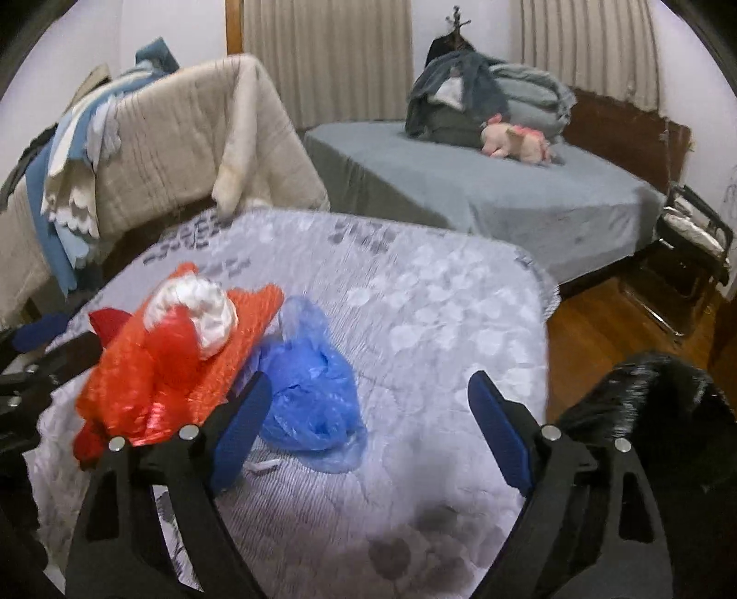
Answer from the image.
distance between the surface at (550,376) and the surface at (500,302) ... 69 centimeters
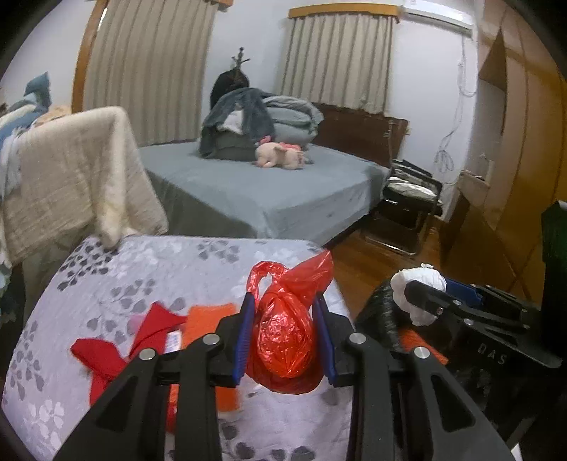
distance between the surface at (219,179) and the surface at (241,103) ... 70 centimeters
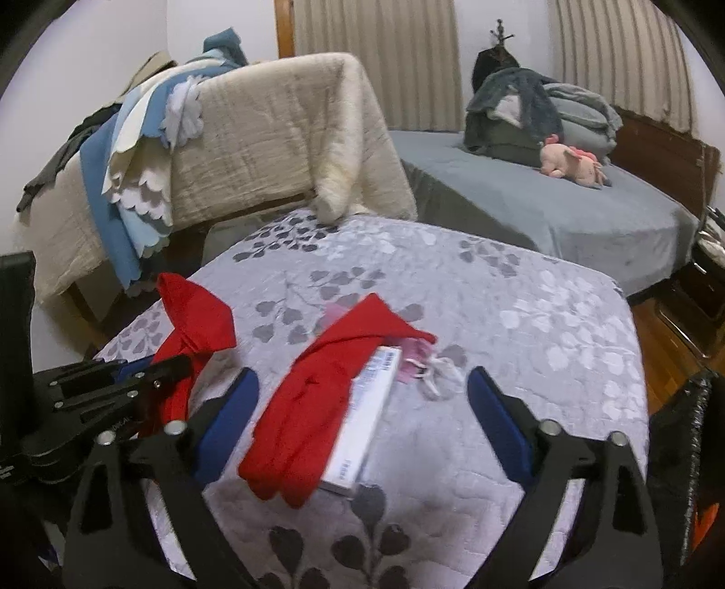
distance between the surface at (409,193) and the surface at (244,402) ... 58 centimeters
